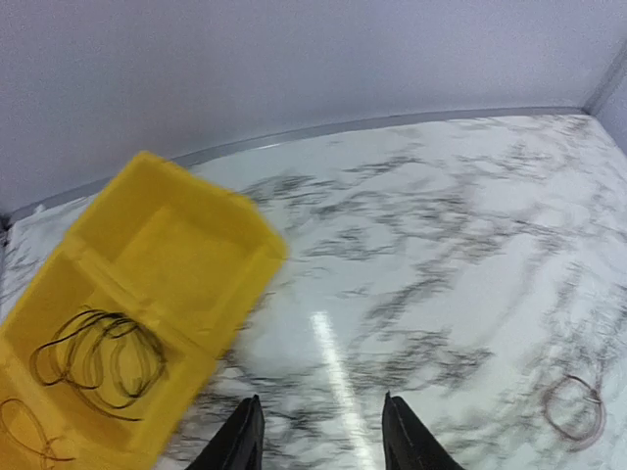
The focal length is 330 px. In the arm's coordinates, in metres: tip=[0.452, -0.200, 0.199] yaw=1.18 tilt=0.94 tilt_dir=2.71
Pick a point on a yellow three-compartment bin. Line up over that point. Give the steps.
Yellow three-compartment bin: pixel (170, 250)
Spot straight below the gripper: (311, 411)
Offset right in the picture ≈ -0.150 m
Offset up in the picture ≈ 0.154 m
Picture right, in the arm's axes = (cos(yaw), sin(yaw)) = (cos(1.18), sin(1.18)) = (0.381, 0.925)
Picture up, in the arm's axes = (-sin(yaw), cos(yaw)) = (-0.925, 0.381)
Move = offset right × picture right + offset up × picture up = -0.150 × (0.381, 0.925) + 0.154 × (-0.925, 0.381) = (-0.200, -0.080) m
Goal = tip + move = (0.452, -0.200) + (-0.200, -0.080) = (0.252, -0.280) m
Length of the move = √((-0.200)² + (-0.080)²) = 0.215 m
Lined up already (within 0.02 m)? 0.215 ≥ 0.02, so no
